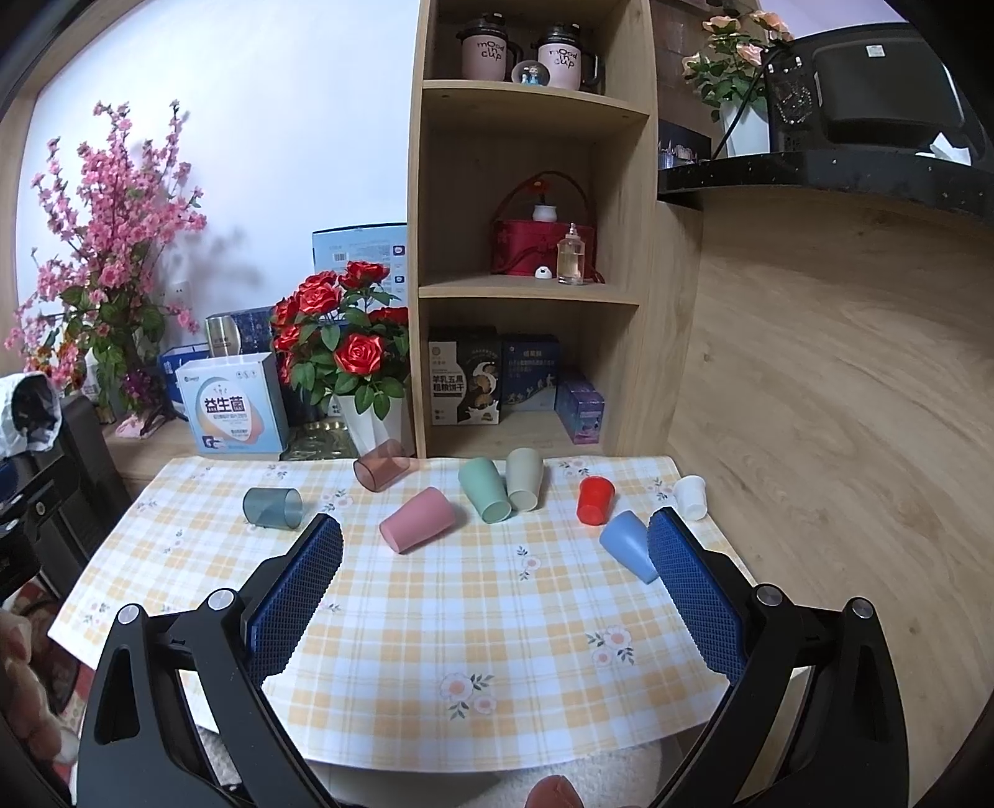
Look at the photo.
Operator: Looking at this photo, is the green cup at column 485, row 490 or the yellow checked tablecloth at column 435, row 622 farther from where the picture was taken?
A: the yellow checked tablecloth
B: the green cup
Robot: B
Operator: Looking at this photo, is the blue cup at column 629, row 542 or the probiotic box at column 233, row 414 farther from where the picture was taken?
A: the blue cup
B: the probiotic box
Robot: B
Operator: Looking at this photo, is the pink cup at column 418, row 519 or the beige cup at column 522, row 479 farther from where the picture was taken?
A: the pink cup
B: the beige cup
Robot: B
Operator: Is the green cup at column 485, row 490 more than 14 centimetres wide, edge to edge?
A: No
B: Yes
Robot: A
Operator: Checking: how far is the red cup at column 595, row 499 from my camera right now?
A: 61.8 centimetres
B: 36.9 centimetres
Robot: A
